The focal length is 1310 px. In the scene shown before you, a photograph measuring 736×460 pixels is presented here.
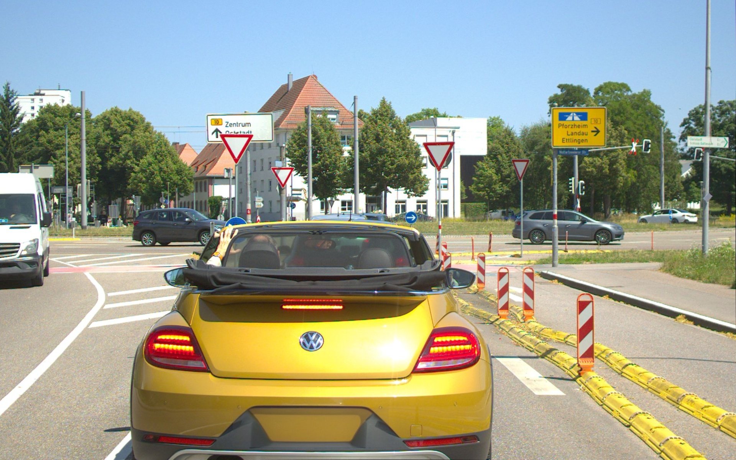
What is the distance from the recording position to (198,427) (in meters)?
5.83

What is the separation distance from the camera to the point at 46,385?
11676mm

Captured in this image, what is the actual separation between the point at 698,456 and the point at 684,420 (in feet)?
6.30

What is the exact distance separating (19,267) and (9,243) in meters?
0.55

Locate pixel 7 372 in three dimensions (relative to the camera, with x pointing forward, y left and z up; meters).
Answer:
(12.65, 3.45, -1.40)

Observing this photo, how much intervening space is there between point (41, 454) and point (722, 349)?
29.7 ft

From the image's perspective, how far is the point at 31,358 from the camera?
45.5ft

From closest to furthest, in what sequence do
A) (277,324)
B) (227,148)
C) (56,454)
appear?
(277,324), (56,454), (227,148)

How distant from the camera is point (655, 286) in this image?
25008mm

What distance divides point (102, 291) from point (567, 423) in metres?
18.2

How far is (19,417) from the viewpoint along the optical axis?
9779 mm

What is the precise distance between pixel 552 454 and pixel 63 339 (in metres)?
9.09

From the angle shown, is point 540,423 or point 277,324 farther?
point 540,423

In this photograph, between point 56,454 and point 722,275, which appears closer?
point 56,454

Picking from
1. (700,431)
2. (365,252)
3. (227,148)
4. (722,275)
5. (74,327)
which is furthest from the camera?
(227,148)

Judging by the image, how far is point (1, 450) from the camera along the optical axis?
8423 millimetres

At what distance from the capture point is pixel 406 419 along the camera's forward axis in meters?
5.80

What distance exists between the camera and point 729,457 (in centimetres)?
804

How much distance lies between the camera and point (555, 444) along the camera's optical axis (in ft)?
28.2

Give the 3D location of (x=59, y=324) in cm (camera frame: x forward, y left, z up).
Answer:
(1836, 428, -137)

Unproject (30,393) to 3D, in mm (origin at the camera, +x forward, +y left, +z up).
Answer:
(11073, 2821, -1411)

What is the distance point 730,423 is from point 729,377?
354 cm

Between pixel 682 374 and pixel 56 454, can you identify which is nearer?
pixel 56 454
